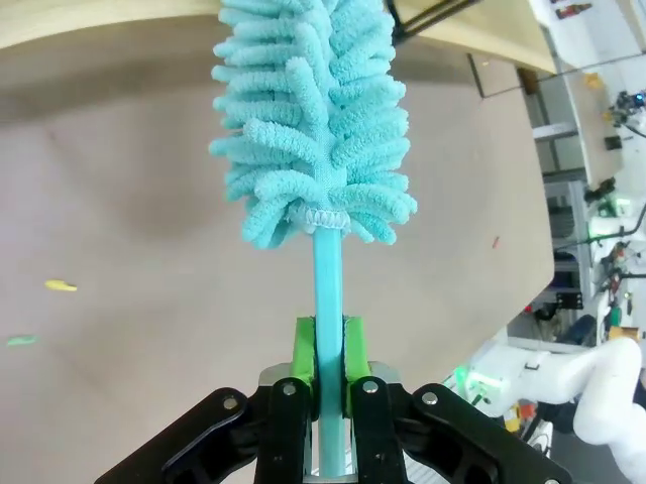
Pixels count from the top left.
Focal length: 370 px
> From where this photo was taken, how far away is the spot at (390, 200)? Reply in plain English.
Close to 0.126 metres.
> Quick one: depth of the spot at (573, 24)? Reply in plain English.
It's 1.675 metres away.
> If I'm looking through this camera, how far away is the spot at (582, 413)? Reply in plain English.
Estimated at 0.545 metres.
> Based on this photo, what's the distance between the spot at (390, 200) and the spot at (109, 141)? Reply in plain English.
I'd say 0.279 metres.
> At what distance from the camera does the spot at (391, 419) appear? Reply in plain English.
Approximately 0.097 metres.
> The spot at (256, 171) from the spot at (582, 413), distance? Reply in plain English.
Roughly 0.772 metres in a straight line.
